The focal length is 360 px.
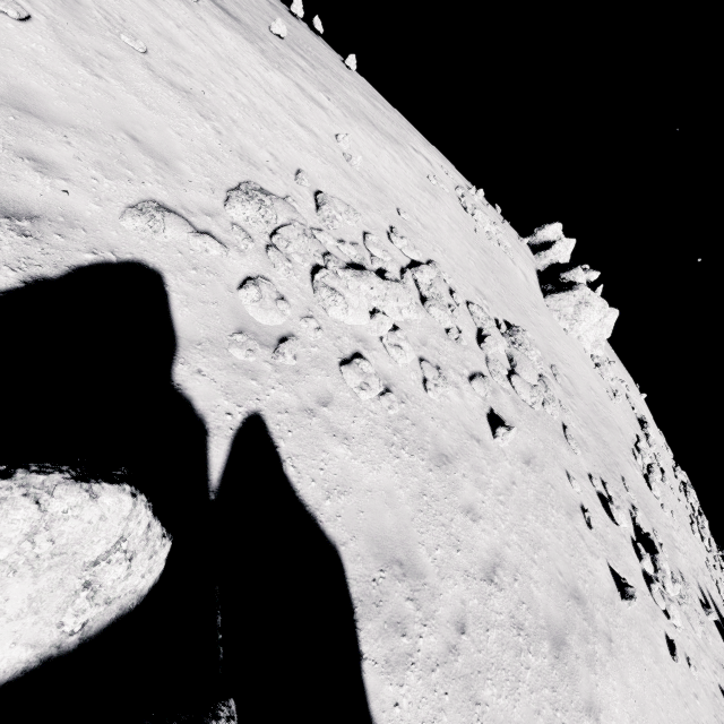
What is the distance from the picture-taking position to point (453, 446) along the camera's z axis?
27.0 feet

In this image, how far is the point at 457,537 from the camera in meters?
6.77

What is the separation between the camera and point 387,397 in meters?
7.37

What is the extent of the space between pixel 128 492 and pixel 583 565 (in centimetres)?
1151

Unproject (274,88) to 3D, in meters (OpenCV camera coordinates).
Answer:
(-2.94, -9.16, 12.14)

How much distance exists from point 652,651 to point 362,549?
1068 centimetres

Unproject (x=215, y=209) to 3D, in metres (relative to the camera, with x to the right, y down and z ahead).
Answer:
(-2.82, -2.93, 6.98)

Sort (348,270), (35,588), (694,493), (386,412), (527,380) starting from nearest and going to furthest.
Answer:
(35,588) → (386,412) → (348,270) → (527,380) → (694,493)

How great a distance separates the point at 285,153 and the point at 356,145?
5376mm

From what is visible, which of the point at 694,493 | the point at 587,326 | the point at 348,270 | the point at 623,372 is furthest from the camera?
the point at 694,493

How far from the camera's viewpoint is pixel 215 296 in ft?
19.2

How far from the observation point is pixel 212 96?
9.29 m

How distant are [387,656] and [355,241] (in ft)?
29.8

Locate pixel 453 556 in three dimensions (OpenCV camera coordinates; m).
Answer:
(1.62, 3.45, 6.44)

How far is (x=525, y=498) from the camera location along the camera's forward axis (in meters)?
9.20

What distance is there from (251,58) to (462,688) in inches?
685

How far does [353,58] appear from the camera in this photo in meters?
20.3

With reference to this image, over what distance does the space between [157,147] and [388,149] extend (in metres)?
12.6

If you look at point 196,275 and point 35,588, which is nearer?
point 35,588

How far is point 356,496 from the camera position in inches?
225

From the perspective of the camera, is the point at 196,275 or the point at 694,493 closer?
the point at 196,275

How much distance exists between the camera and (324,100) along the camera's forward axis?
14727 millimetres
